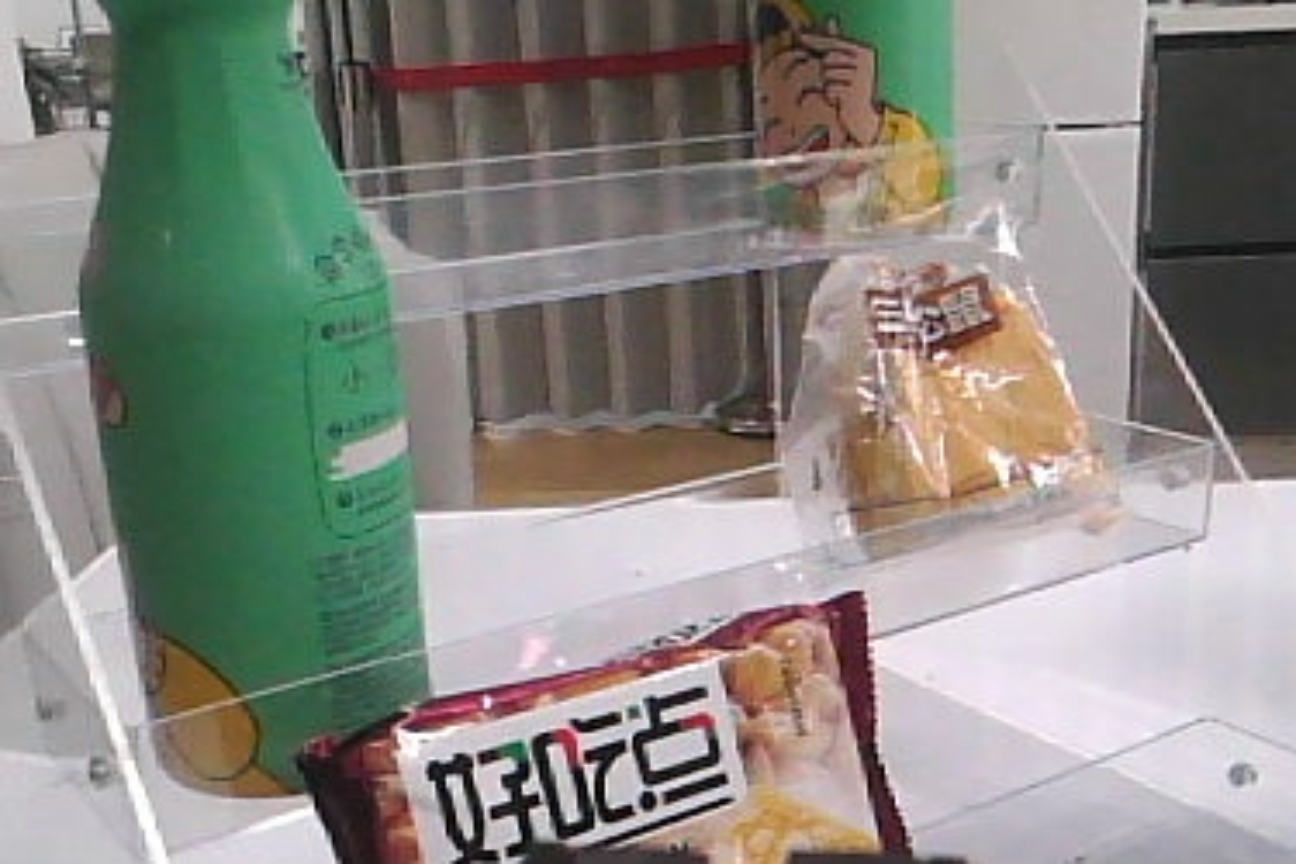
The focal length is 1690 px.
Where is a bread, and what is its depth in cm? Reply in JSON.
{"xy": [938, 388], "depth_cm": 50.6}
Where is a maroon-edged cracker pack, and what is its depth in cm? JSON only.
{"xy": [627, 782], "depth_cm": 37.4}
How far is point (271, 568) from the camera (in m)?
0.368
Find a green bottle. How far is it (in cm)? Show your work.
Pixel: (243, 354)
Endpoints: (80, 327), (392, 288)
Size in the image = sqrt((392 - 80)^2 + (327 - 288)^2) = 314 px
True size ≈ 6.5 cm
Distance from the camera = focal length * true size / size in the image = 1690 * 6.5 / 314 = 35.0 cm
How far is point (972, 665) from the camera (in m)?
0.710
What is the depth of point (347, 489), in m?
0.371
